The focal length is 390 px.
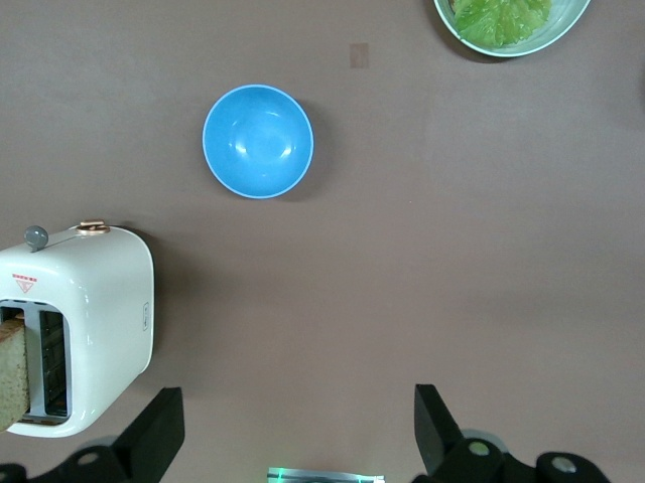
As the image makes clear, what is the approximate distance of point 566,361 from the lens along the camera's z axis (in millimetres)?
588

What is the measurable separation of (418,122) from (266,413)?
493 millimetres

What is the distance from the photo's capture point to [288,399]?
2.013 ft

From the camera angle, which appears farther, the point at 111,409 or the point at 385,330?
the point at 111,409

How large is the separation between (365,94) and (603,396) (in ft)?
1.91

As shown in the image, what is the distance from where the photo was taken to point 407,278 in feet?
1.85

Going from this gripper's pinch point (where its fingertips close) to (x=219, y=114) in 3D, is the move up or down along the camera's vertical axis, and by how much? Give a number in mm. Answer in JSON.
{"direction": "up", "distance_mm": 224}

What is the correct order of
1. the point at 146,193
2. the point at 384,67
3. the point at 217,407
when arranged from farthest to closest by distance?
the point at 217,407, the point at 146,193, the point at 384,67

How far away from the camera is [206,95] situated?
51.4cm

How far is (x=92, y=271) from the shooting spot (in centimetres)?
42.7

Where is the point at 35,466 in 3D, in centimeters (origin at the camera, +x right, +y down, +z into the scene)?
(-48.6, 37.0, 65.1)

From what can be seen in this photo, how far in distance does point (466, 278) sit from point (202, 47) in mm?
475

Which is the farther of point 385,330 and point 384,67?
point 385,330

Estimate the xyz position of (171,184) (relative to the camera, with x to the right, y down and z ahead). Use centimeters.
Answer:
(-21.4, -8.5, 54.1)

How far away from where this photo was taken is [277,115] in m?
0.51

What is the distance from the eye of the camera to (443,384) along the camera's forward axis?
60.2cm

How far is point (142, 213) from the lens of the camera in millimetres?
551

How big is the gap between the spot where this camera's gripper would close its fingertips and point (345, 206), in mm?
398

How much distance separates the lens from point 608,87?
0.50 m

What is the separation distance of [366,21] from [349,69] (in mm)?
61

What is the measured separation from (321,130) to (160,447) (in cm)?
45.3

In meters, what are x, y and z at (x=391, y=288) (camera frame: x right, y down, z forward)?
(0.096, 0.062, 0.568)

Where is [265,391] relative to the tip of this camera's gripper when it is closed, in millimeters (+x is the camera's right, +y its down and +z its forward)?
(-84, 167, 447)

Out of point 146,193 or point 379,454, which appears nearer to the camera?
point 146,193

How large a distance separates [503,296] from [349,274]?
0.23m

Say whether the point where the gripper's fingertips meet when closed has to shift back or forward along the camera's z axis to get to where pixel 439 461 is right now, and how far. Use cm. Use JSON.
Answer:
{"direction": "back", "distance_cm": 5.1}

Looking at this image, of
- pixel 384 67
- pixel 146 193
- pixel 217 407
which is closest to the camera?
pixel 384 67
